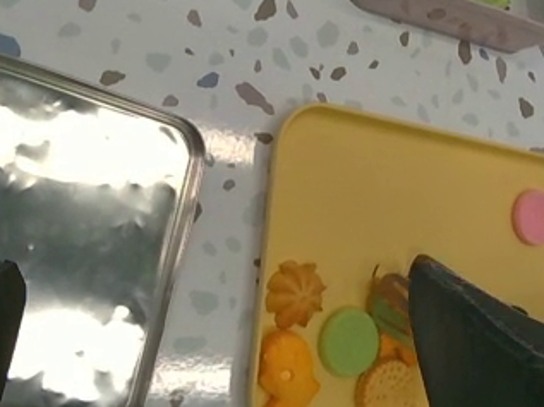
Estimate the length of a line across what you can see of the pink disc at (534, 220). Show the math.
Actual span ≈ 4.4 cm
Opposite edges: (534, 189), (534, 244)
Apparent span = 244 − 189 = 55 px
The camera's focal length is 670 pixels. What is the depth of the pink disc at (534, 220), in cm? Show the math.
Depth = focal length × actual span ÷ apparent span = 670 × 4.4 ÷ 55 = 53.6 cm
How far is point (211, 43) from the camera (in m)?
0.42
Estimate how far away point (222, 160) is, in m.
0.42
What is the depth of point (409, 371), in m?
0.46
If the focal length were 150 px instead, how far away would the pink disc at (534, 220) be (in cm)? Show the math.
Depth = focal length × actual span ÷ apparent span = 150 × 4.4 ÷ 55 = 12.0 cm
